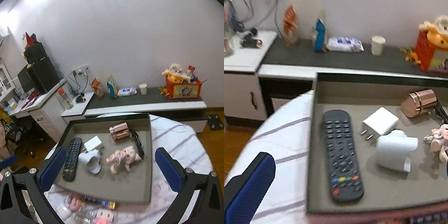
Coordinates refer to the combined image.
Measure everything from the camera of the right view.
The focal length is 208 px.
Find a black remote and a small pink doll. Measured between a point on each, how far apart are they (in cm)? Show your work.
Black remote: at (342, 153), depth ~ 28.7 cm
Small pink doll: at (445, 136), depth ~ 27.7 cm
Difference across the image ~ 14.9 cm
Depth difference = 28.7 - 27.7 = 1.0 cm
Total distance = sqrt(difference across the image**2 + depth difference**2) = sqrt(14.9**2 + 1.0**2) = 14.9 cm
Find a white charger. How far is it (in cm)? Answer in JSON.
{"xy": [381, 123], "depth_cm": 32.8}
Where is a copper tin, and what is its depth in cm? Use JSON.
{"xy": [418, 102], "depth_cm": 35.3}
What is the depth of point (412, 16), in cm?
113.1
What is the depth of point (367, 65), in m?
1.052
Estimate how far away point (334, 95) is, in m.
0.378
